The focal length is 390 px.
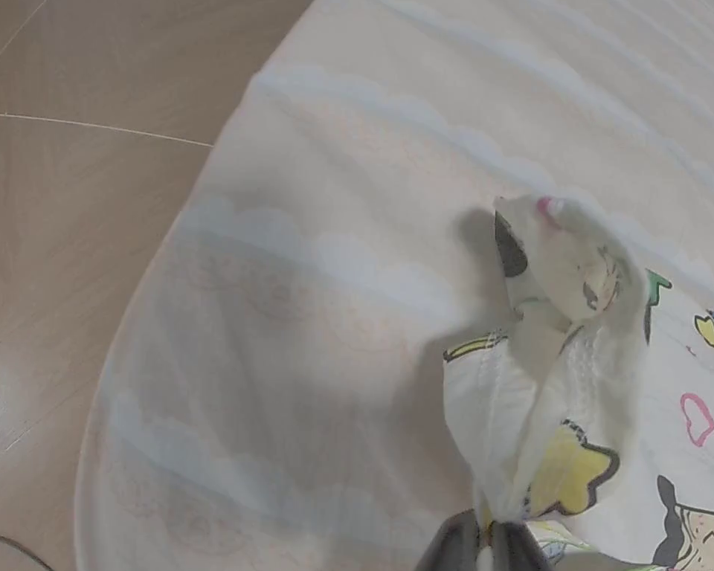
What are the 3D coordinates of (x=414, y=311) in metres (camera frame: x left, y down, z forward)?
(-0.020, 0.009, 0.136)

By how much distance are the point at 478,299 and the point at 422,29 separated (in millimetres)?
151

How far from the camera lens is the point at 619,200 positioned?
162 mm

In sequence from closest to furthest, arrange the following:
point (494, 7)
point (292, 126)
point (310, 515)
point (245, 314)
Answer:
point (310, 515), point (245, 314), point (292, 126), point (494, 7)

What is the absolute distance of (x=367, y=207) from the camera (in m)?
0.149

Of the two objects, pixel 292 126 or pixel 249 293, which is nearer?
pixel 249 293

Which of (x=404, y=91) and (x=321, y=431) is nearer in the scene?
(x=321, y=431)

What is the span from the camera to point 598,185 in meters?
0.163

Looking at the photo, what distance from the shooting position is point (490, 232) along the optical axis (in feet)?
0.490

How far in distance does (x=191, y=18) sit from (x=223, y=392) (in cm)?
91.8

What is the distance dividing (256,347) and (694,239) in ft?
0.736

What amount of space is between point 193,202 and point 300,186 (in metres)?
0.046

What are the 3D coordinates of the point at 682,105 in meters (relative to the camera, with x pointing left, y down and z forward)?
(-0.216, -0.137, 0.194)

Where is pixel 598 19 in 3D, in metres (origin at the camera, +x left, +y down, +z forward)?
(-0.156, -0.199, 0.211)

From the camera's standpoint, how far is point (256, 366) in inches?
5.04

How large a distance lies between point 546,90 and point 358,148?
11.1 centimetres

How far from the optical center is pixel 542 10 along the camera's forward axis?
20.4 cm

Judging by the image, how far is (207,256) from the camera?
0.475 feet

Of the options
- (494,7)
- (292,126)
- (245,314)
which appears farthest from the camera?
(494,7)

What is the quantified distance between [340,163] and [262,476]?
116mm

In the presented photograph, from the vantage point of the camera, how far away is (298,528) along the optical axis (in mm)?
111

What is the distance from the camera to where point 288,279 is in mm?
138

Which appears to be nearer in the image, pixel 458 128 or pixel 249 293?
pixel 249 293
